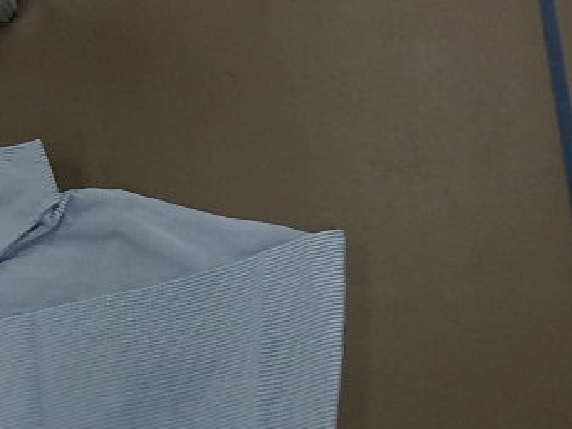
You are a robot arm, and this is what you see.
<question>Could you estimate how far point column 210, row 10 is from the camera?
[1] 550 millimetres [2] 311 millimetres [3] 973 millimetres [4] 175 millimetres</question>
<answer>[1] 550 millimetres</answer>
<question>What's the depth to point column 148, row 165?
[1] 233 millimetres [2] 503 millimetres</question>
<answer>[2] 503 millimetres</answer>
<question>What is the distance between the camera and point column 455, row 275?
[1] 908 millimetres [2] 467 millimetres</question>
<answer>[2] 467 millimetres</answer>
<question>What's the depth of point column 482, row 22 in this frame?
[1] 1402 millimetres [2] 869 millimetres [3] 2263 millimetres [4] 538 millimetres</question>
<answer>[4] 538 millimetres</answer>
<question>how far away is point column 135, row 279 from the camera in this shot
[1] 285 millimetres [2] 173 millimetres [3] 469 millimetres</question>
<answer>[3] 469 millimetres</answer>
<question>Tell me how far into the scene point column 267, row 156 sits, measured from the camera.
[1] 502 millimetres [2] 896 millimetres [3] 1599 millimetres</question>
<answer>[1] 502 millimetres</answer>
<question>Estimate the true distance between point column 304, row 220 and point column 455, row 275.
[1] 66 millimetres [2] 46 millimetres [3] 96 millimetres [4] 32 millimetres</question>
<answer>[3] 96 millimetres</answer>
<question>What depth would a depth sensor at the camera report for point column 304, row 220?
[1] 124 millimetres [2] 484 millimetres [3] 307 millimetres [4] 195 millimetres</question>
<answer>[2] 484 millimetres</answer>
